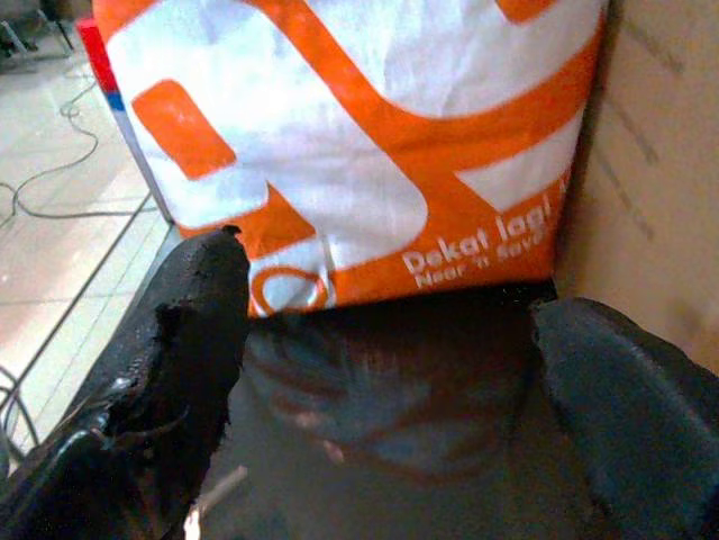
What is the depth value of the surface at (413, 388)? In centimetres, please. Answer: The surface at (413, 388) sits about 29.8 centimetres away.
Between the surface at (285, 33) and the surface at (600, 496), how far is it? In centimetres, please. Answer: Roughly 22.5 centimetres in a straight line.
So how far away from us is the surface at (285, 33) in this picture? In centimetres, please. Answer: Roughly 22.3 centimetres.
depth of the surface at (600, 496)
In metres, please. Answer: 0.078 metres, roughly.
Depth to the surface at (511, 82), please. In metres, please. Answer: Roughly 0.229 metres.
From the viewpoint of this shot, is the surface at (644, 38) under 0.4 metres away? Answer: yes
